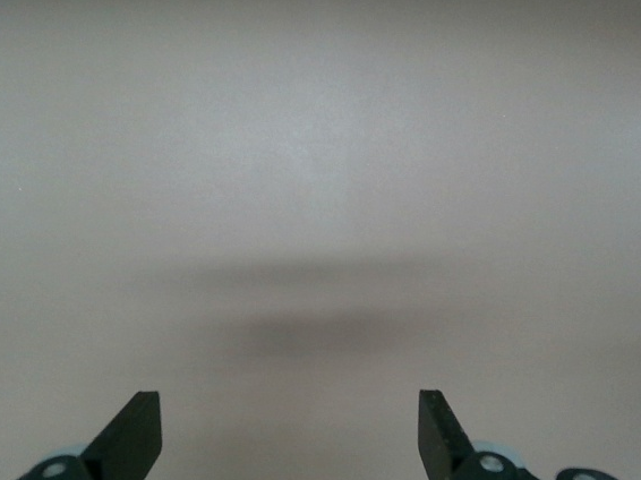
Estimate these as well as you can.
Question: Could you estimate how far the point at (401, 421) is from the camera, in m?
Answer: 0.550

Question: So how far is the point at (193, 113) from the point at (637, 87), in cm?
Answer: 50.8

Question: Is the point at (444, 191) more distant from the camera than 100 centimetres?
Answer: No.

